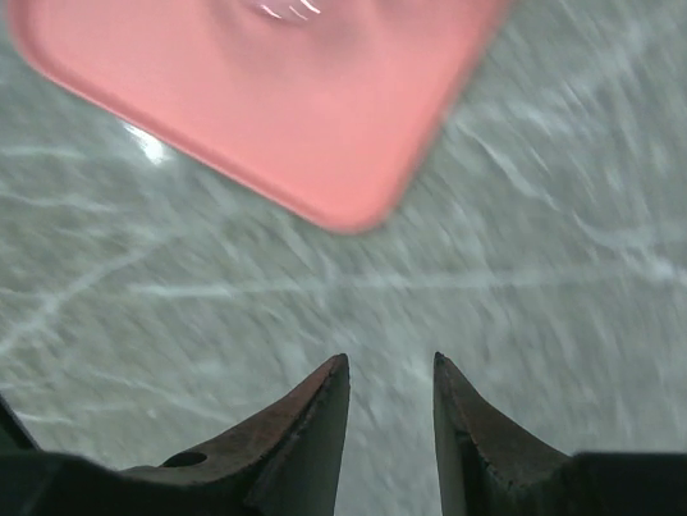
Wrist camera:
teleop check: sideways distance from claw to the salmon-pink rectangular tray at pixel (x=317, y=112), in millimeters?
Left: 48mm.
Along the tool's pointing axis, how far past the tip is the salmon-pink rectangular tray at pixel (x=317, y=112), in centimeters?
19.1cm.
